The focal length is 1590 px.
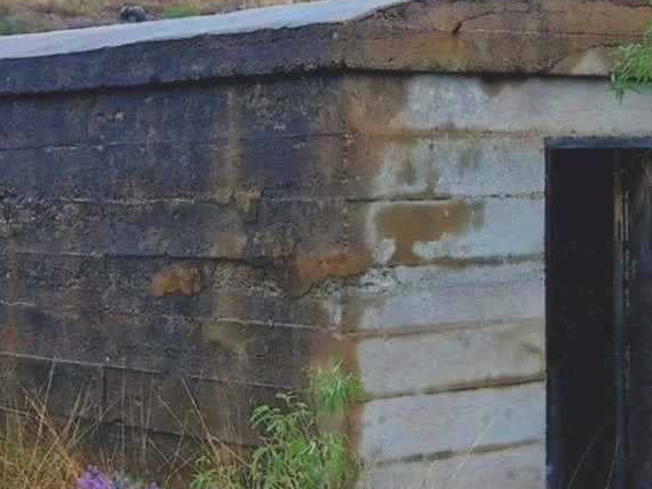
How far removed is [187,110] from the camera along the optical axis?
7.16 meters

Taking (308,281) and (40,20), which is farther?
(40,20)

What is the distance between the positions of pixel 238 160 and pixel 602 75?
1.71 metres

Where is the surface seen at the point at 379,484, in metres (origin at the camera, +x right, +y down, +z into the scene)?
(0.22, 0.97, 6.49)

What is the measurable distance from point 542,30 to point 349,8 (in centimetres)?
88

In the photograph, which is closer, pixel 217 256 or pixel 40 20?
pixel 217 256

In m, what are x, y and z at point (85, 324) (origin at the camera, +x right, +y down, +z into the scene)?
(-1.16, 0.38, 7.74)

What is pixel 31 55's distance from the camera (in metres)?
7.96

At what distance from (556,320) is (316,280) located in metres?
2.07

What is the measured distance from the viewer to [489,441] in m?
6.87

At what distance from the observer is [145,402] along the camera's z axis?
7.41 meters

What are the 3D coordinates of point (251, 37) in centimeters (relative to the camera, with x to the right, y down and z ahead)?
(-31, -87, 669)

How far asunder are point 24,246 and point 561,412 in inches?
112

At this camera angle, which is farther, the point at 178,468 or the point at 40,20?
the point at 40,20

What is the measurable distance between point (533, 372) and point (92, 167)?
234cm

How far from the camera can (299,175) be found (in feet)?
21.7

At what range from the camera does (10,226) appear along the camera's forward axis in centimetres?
819

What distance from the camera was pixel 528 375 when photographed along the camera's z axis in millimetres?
7005

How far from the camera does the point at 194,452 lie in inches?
280

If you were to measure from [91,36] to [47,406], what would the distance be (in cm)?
197

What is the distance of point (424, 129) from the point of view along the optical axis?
6637 mm
